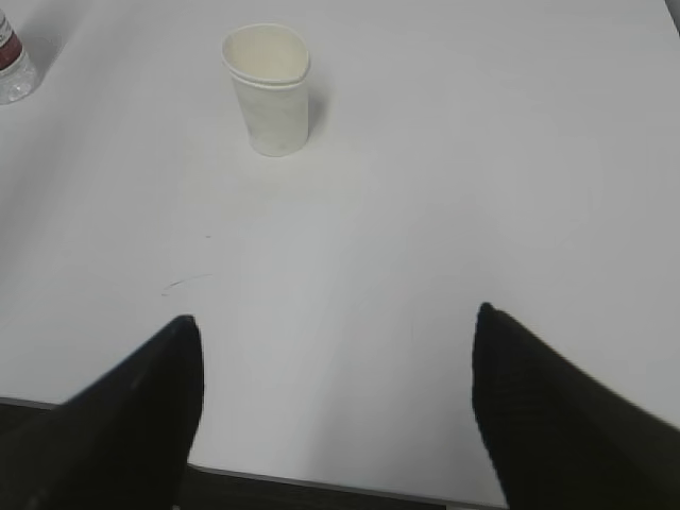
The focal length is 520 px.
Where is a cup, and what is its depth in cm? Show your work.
Pixel: (268, 87)
Edge pixels: (255, 25), (297, 150)
Apparent span = sqrt((297 - 255)^2 + (150 - 25)^2) = 132 px
Actual span ≈ 10.5 cm
Depth = focal length * actual span / apparent span = 520 * 10.5 / 132 = 41.4 cm
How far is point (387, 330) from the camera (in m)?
0.36
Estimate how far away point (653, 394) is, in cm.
33.6
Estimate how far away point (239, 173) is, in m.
0.45
